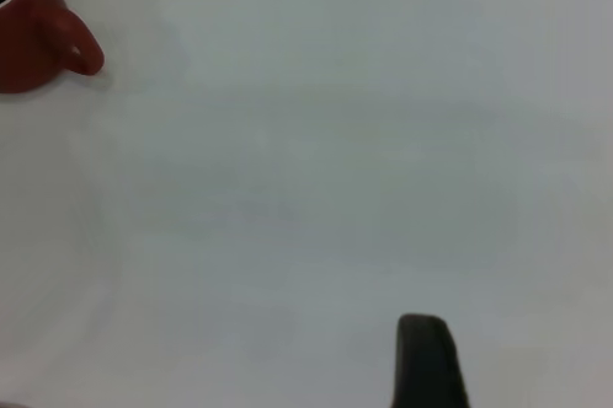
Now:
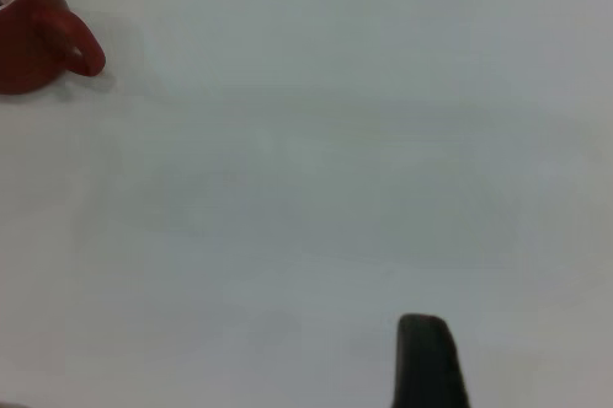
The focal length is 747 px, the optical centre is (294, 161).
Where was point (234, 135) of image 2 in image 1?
[233, 134]
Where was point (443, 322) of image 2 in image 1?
[443, 322]
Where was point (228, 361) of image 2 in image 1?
[227, 361]
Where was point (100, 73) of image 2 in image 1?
[99, 71]
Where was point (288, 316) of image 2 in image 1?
[287, 315]
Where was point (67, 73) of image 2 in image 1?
[65, 71]
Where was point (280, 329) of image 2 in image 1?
[279, 329]
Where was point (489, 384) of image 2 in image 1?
[488, 383]
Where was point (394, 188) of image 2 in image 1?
[393, 187]
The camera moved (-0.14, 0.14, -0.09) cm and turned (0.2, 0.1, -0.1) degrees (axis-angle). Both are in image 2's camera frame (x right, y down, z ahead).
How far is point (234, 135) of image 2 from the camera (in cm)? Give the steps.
Match in image 1: (233, 134)
Lens distortion: small
With the camera's turn undone = (233, 134) rotated by (-0.2, -0.1, 0.1) degrees = (232, 136)
Parallax in x = 232 - 234 = -2 px, too small to triangulate
Estimated depth: about 55.3 cm
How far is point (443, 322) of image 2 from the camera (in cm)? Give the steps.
Match in image 1: (443, 322)
Lens distortion: small
With the camera's turn undone = (443, 322) rotated by (-0.2, -0.1, 0.1) degrees = (441, 325)
Parallax in y = 325 - 322 = 3 px, too small to triangulate
Estimated depth: about 48.5 cm
